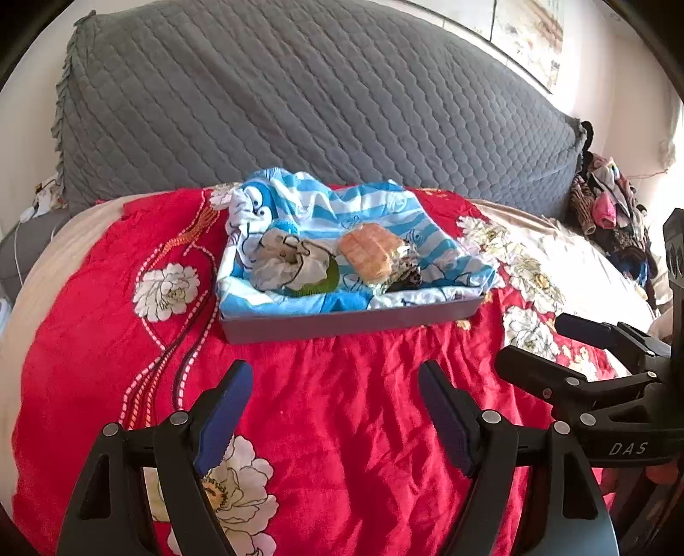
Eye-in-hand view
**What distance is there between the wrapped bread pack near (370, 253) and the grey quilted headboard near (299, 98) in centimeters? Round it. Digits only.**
47

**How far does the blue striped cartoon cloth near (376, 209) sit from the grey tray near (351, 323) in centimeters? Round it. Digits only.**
22

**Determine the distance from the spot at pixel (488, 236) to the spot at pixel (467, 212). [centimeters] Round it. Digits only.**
10

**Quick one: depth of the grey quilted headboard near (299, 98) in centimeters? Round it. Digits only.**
49

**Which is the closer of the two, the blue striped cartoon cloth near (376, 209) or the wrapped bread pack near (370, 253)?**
wrapped bread pack

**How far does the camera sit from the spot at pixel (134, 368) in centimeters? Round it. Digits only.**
19

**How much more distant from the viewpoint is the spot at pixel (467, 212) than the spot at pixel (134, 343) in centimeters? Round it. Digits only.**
33

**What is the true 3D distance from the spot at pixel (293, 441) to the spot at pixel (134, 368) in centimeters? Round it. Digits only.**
16

